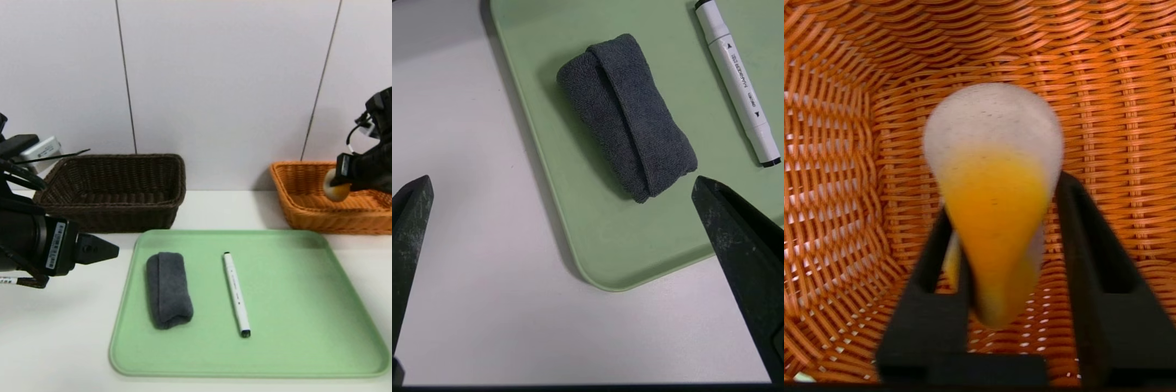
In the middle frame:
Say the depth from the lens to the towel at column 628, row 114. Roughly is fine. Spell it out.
Twenty-five centimetres
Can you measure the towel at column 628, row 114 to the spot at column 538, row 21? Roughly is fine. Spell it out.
Eleven centimetres
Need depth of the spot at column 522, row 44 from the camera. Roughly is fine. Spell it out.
Twenty-eight centimetres
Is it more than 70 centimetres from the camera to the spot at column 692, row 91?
Nope
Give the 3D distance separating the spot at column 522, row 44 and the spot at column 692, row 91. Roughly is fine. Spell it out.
Fifteen centimetres
